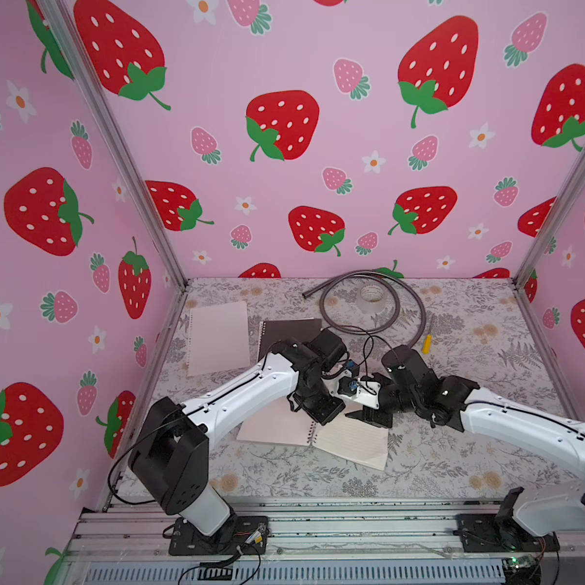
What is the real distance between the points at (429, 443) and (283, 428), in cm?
36.1
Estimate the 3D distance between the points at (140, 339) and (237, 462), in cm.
46.4
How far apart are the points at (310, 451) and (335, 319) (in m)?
0.420
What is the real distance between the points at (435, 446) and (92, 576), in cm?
78.0
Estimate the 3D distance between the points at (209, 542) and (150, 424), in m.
0.318
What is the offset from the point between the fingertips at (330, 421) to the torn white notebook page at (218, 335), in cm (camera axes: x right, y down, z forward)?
-34.7, -18.0, 28.5
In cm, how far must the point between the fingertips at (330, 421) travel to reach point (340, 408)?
10.8
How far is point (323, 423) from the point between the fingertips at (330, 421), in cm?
10.9
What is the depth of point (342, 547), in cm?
74.2
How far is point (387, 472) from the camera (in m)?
0.840
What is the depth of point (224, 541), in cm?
67.1
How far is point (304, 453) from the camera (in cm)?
87.0
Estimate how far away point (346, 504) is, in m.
0.820
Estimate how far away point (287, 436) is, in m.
0.839
